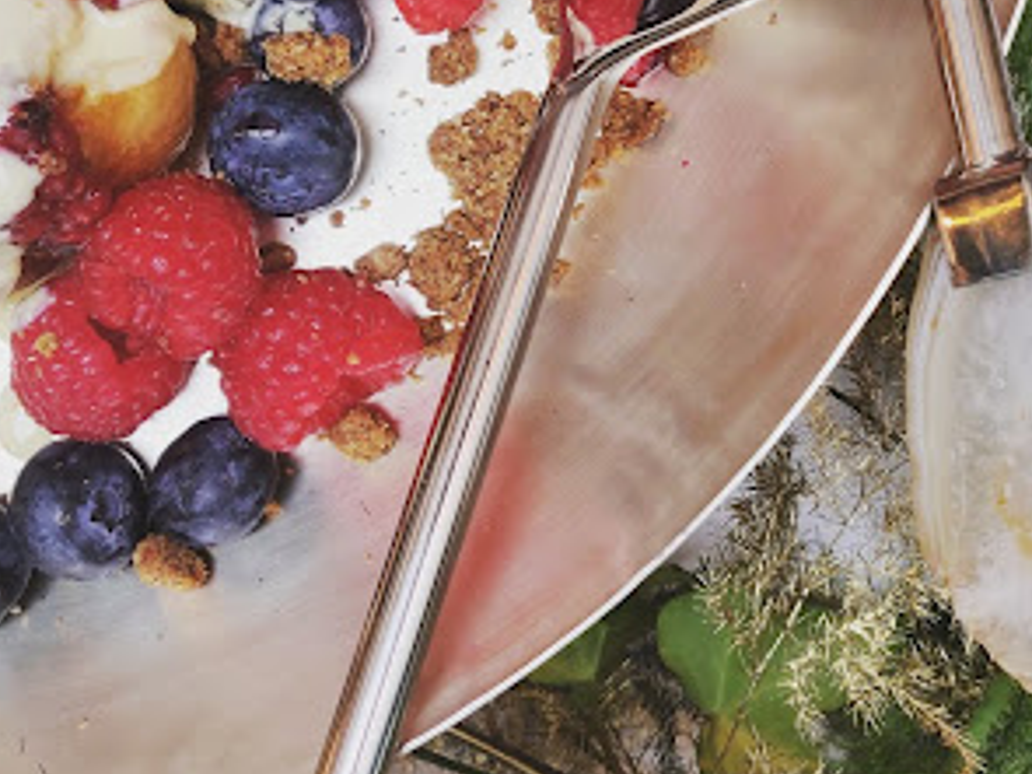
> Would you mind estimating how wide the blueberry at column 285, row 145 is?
approximately 2 cm
